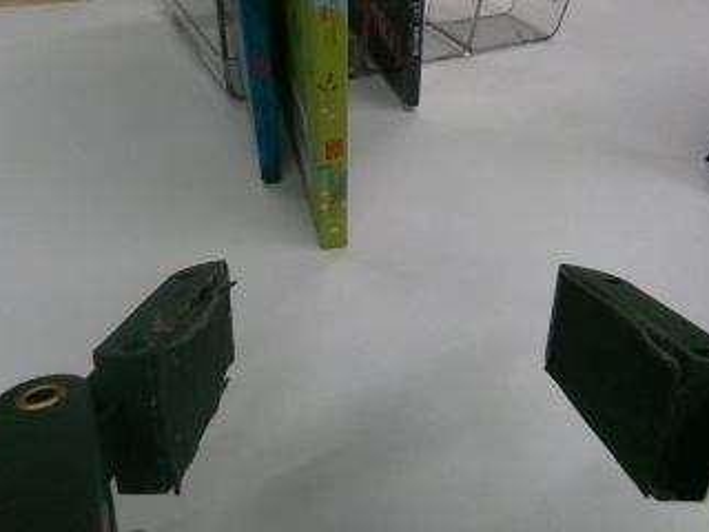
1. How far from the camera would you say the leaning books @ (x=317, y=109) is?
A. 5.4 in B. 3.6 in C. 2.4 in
A
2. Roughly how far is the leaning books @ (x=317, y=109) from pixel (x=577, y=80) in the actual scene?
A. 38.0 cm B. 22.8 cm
B
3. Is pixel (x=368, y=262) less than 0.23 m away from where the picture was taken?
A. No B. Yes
B
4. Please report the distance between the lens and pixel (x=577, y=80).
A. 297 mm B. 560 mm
A
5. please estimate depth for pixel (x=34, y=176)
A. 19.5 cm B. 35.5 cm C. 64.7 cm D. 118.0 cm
A
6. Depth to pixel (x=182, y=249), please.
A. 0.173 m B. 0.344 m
A
